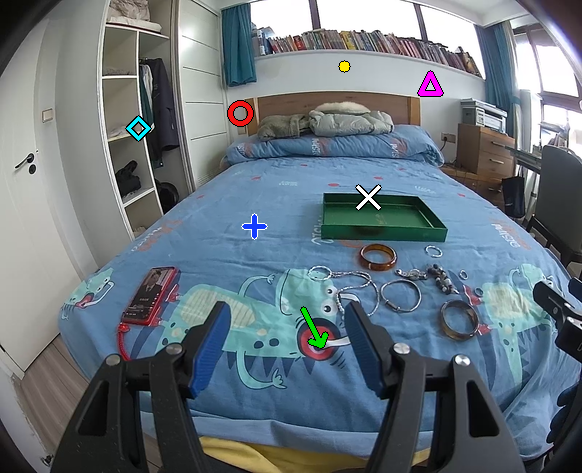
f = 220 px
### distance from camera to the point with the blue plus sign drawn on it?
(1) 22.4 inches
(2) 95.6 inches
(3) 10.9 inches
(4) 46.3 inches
(1) 22.4 inches

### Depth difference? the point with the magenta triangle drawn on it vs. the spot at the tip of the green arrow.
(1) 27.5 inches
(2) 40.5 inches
(2) 40.5 inches

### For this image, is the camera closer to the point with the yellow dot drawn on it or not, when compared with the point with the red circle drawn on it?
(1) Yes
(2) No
(1) Yes

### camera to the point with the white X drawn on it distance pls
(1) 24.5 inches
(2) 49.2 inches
(1) 24.5 inches

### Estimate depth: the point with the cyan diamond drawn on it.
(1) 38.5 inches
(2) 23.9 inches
(1) 38.5 inches

